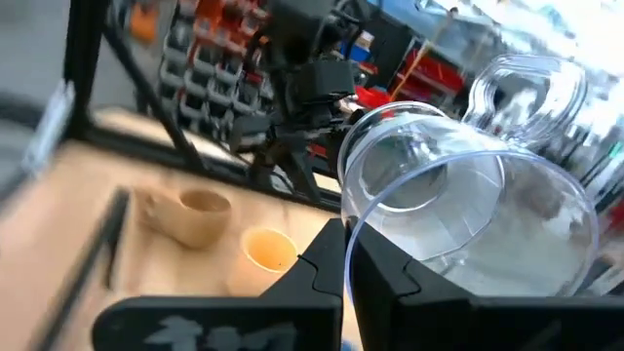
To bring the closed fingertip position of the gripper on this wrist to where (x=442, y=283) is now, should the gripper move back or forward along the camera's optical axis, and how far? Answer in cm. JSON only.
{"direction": "back", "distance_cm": 4.7}

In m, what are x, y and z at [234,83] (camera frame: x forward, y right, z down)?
(2.118, -0.535, -0.628)

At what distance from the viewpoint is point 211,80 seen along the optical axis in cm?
206.6

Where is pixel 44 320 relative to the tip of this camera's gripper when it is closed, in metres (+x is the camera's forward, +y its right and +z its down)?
(0.212, -0.287, 0.129)

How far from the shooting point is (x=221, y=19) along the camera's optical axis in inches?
76.69

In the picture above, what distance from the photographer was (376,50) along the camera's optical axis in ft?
14.269

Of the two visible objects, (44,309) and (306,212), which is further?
(306,212)

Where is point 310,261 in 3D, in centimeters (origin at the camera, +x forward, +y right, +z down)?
(7.2, -0.1, 1.9)

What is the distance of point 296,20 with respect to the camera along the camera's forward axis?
0.311 meters

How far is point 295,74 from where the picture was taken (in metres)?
0.339

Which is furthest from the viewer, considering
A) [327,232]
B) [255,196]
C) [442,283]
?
[255,196]

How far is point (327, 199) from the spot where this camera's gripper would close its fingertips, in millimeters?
684

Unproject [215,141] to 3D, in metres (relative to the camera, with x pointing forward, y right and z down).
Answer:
(0.790, -0.246, -0.087)

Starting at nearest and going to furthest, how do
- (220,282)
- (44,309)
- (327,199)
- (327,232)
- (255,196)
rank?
(327,232)
(44,309)
(220,282)
(255,196)
(327,199)

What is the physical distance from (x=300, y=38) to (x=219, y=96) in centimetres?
194.5

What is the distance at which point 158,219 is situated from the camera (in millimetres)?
477

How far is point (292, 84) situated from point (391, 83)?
4.286m

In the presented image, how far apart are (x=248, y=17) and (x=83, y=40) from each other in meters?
1.692

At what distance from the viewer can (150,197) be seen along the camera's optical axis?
46.7 cm

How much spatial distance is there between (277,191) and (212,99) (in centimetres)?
162.3

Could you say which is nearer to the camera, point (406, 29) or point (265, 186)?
point (265, 186)

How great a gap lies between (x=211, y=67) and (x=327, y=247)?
2.177 metres

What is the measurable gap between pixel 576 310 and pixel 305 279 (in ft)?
0.141

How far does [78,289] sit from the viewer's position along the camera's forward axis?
18.8 cm

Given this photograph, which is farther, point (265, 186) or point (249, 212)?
point (265, 186)

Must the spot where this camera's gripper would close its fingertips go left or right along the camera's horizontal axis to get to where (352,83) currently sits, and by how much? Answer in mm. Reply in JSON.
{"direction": "right", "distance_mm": 30}

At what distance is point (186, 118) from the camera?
2.134m
